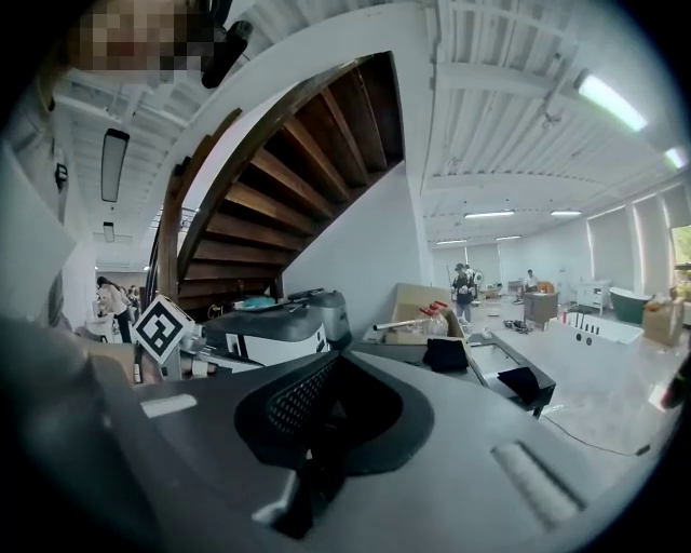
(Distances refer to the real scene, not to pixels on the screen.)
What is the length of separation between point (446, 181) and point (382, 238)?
1.389m

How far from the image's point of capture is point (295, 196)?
1.230 meters

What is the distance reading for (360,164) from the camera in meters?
1.334

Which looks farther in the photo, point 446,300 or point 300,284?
point 300,284

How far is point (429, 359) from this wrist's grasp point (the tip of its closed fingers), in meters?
0.692

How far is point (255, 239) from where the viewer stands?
129.3 centimetres

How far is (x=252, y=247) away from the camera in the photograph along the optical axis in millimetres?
1495

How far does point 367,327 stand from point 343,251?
0.914 m

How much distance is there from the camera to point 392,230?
5.514 ft

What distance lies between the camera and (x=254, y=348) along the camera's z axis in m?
0.620

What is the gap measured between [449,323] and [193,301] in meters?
2.467

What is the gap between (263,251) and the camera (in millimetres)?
1648

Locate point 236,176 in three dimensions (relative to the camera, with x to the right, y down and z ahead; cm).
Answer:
(-60.0, -53.8, 74.2)

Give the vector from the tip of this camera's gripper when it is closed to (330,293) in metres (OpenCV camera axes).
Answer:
(-0.114, 0.141, 1.391)

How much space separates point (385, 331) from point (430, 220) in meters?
3.653

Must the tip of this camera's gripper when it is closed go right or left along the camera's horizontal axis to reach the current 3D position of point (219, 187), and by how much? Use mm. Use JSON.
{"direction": "left", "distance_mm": 727}

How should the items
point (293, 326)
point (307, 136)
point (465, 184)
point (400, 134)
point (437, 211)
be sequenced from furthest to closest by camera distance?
1. point (437, 211)
2. point (465, 184)
3. point (400, 134)
4. point (307, 136)
5. point (293, 326)

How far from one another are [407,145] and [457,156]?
899 millimetres

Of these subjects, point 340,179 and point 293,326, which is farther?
point 340,179

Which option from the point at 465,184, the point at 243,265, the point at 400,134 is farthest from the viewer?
the point at 465,184

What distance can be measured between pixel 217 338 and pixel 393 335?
3.286ft

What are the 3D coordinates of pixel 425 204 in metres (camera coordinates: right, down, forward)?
(1.666, -1.378, 2.978)

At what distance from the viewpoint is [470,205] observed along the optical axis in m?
2.829

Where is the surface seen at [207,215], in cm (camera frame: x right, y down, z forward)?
(-83.4, -34.9, 79.9)

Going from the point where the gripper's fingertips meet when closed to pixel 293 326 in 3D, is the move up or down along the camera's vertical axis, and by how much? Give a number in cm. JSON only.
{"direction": "down", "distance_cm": 19.6}

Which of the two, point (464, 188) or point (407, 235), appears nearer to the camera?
point (407, 235)

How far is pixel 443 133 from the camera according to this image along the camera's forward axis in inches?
46.45
